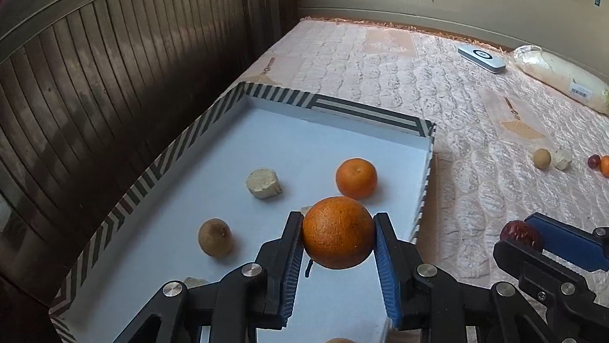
Of the round brown fruit at pixel (214, 237) and the orange at pixel (336, 227), which has the smaller depth?
I'd say the orange.
How far is the tray from me, looking through this camera? No need to be exact.
279 mm, roughly.
Is the width of the orange at pixel (336, 227) above 10 mm? True or false?
true
